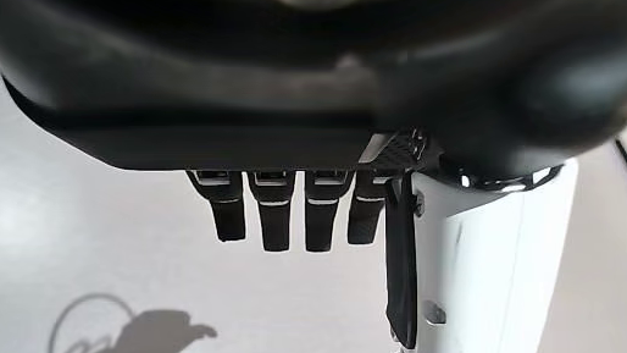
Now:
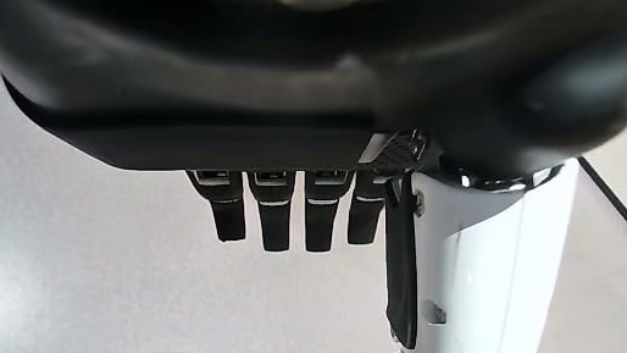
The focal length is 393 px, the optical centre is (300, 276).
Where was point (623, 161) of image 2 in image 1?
out of view
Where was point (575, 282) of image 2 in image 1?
[609, 302]
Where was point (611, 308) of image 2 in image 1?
out of view
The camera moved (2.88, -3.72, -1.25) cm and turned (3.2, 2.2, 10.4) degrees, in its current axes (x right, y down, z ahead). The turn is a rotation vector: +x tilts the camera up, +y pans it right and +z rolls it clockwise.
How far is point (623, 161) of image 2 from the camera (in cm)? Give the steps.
Same point in image 1: out of view, so can't triangulate
Depth: about 144.7 cm
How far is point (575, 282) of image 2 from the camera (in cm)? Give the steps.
Same point in image 1: (609, 302)
Lens distortion: small
With the camera's turn undone = (609, 302) rotated by (-3.2, -2.2, -10.4) degrees = (587, 269)
Disparity in y = 269 - 282 = -13 px
Pixels from centre = 269 - 276 = -7 px
Depth = (focal length * move down - pixels from centre * move ahead) / disparity = (393 * (-3.72) - (-7) * (-1.25)) / (-13) = (-1461.96 - 8.75) / (-13) = -1470.71 / (-13) = 113.1 cm
